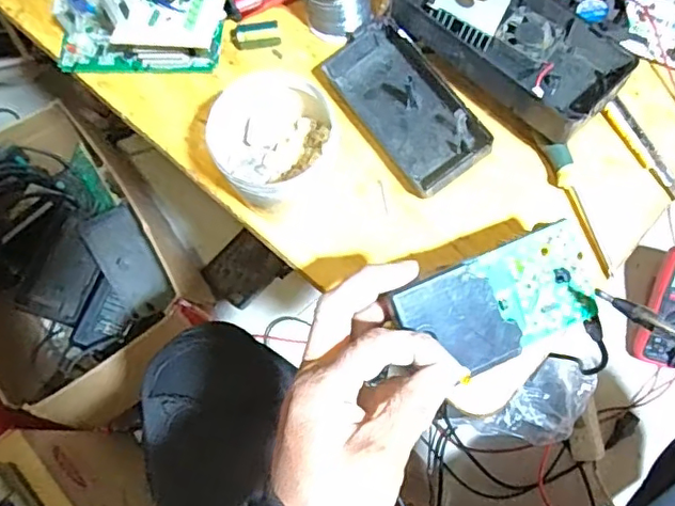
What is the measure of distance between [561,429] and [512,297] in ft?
1.641

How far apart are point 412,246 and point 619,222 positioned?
148mm

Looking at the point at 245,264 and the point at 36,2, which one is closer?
the point at 36,2

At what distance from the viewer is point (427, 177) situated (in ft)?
1.378

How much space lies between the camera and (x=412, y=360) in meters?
0.319

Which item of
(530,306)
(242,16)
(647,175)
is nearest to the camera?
(530,306)

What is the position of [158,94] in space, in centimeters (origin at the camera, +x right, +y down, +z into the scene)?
(-13.8, -12.4, 49.6)

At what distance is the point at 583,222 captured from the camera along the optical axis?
403 mm

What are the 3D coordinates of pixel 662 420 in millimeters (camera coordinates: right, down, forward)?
(482, 248, 818)

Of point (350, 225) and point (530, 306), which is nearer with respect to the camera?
point (530, 306)

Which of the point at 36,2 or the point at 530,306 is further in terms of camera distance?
the point at 36,2

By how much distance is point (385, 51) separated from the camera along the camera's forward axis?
0.455m

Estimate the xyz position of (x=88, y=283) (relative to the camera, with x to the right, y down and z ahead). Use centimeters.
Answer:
(-35.1, 4.6, 89.6)

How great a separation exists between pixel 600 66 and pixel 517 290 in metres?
0.187

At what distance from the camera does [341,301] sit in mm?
336

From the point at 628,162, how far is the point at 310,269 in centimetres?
24.4

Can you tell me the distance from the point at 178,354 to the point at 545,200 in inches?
13.11

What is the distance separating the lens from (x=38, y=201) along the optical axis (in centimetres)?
93.1

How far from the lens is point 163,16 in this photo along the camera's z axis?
460mm

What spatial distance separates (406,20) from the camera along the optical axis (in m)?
0.436

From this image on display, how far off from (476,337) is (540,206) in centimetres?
12.6

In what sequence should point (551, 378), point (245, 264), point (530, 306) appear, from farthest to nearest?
point (245, 264) > point (551, 378) > point (530, 306)

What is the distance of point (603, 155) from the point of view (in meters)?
0.423
